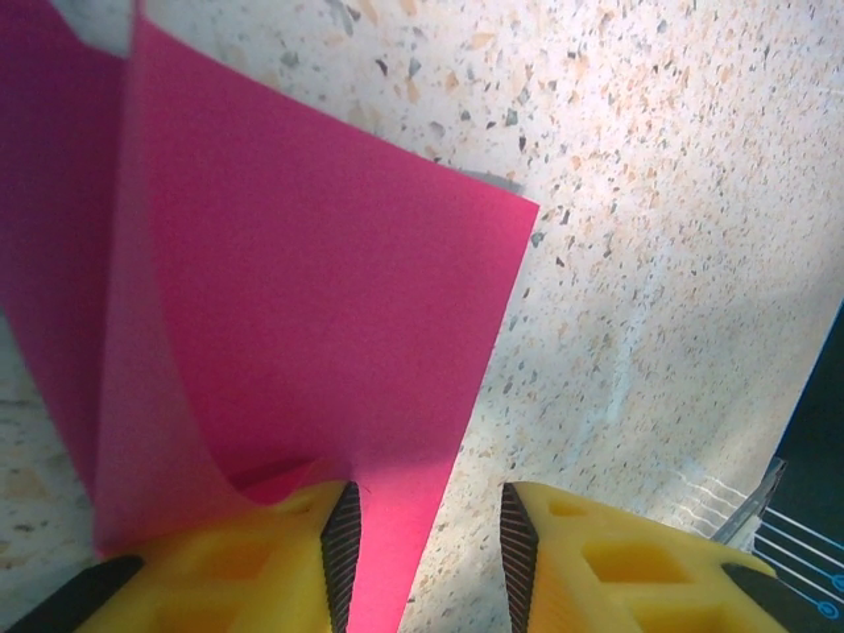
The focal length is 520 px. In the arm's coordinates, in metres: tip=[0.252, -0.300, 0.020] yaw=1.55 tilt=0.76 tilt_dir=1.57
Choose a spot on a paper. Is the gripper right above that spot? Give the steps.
Paper: at (311, 280)
Where the gripper would land: (395, 477)
Error right in the image ≈ -0.014 m
Error up in the image ≈ 0.045 m
Image right, in the arm's axes = (cos(yaw), sin(yaw)) = (cos(1.55), sin(1.55)) = (0.021, 1.000)
Image up, in the arm's axes = (-sin(yaw), cos(yaw)) = (-1.000, 0.021)
Move = error right * image right + error up * image up = -0.014 * (0.021, 1.000) + 0.045 * (-1.000, 0.021) = (-0.045, -0.013) m
Target = tip + move = (0.252, -0.300) + (-0.045, -0.013) = (0.207, -0.313) m
Length of the move = sqrt((-0.045)^2 + (-0.013)^2) = 0.047 m
Lined up (within 0.02 m)? 0.047 >= 0.02, so no
